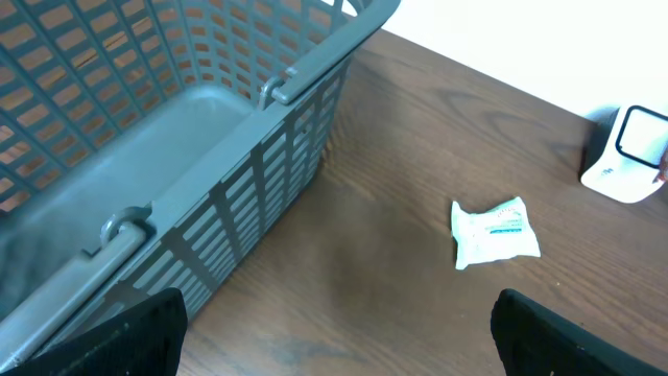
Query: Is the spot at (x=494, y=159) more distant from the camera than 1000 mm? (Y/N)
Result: N.
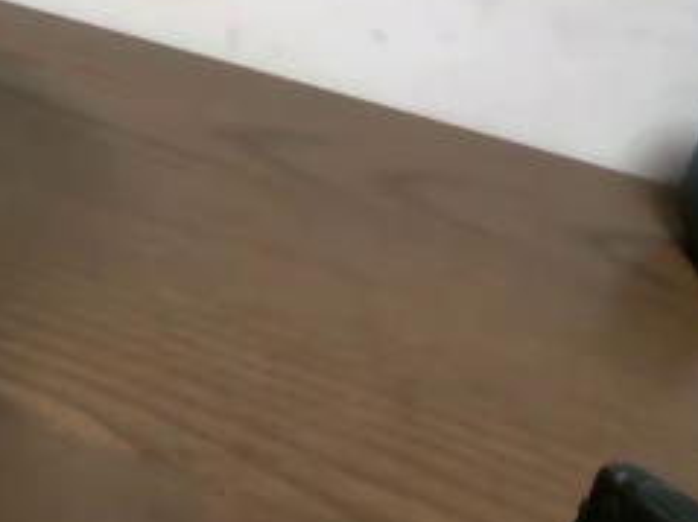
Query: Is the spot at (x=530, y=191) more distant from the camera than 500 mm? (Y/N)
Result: Y.
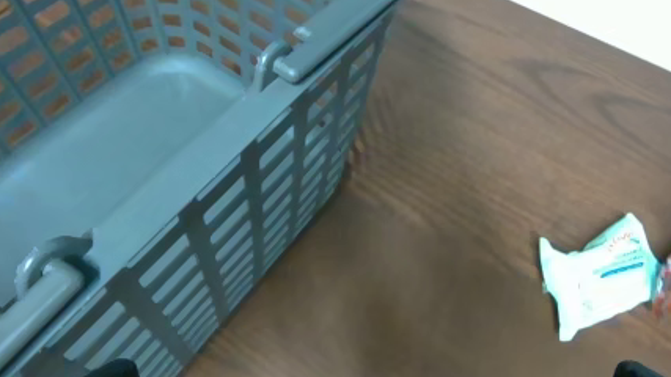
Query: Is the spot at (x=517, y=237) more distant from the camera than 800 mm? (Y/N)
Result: N.
